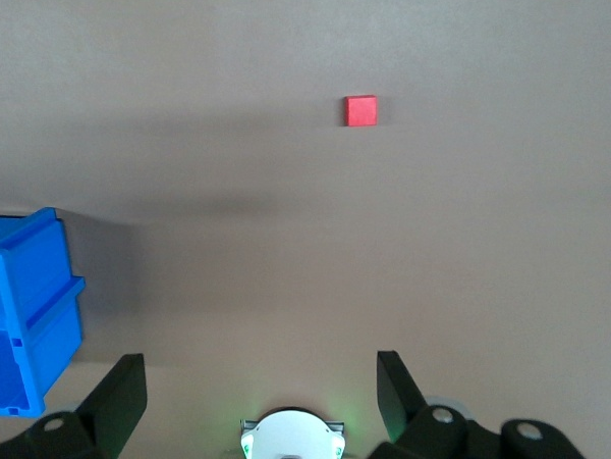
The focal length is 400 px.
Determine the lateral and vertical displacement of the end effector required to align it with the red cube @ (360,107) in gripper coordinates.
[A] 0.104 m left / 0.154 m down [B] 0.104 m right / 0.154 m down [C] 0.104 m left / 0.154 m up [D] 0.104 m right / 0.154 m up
D
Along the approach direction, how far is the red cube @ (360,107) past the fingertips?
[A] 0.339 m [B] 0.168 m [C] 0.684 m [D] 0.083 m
A
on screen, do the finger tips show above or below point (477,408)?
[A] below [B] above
B
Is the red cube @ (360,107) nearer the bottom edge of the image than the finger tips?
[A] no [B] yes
A
